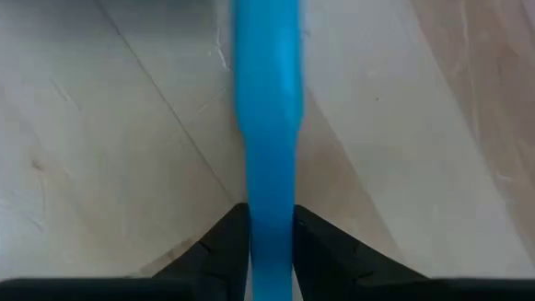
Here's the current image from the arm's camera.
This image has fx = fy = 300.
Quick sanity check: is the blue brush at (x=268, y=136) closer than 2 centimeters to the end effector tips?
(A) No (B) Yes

A

